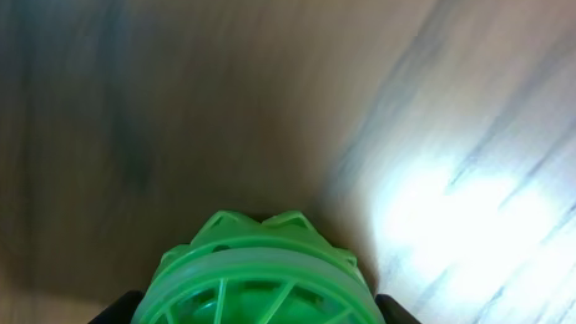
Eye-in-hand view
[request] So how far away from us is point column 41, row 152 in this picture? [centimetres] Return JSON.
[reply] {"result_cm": 8.4}
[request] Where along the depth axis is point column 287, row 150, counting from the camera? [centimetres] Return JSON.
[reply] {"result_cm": 8.6}
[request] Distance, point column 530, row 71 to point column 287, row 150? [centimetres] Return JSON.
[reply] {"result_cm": 5.0}
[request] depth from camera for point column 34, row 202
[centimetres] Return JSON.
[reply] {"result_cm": 8.7}
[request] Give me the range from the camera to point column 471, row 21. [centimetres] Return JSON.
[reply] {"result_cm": 8.0}
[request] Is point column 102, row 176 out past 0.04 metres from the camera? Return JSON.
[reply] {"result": true}
